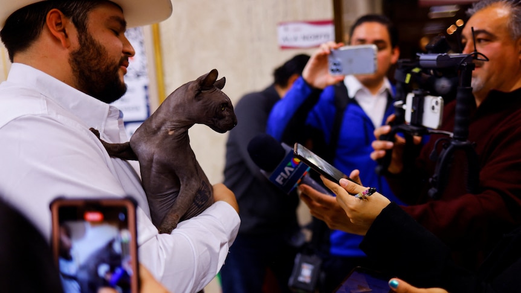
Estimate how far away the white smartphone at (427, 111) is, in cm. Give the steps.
Opposite edges: (402, 106), (443, 106)
Actual span across the line of sight ≈ 12.6 cm
Span in the image = 443 - 402 = 41 px
Focal length ≈ 430 px
Depth = focal length · actual span / span in the image = 430 · 12.6 / 41 = 132.1 cm
